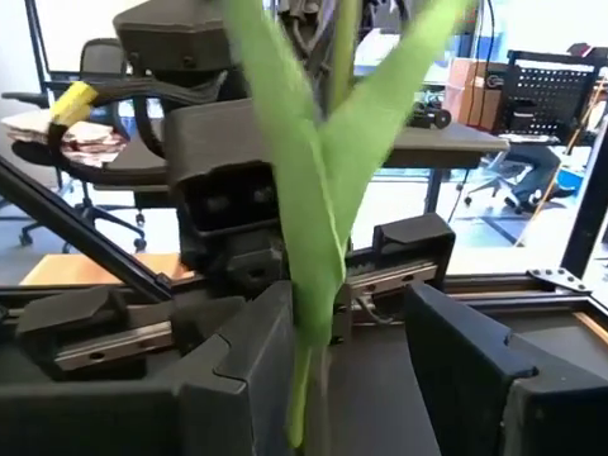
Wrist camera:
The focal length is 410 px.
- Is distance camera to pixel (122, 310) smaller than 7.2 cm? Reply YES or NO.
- NO
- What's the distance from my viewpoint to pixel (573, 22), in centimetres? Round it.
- 294 cm.
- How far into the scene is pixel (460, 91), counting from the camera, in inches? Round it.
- That's 80 in.
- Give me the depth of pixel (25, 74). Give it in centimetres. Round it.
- Maybe 258 cm.
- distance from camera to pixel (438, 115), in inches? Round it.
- Approximately 35 in.
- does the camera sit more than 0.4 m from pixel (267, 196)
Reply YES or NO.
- NO
